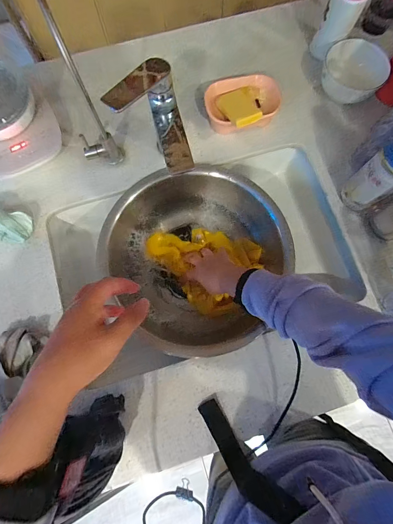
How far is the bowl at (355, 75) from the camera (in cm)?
56.4
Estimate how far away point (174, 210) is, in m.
0.517
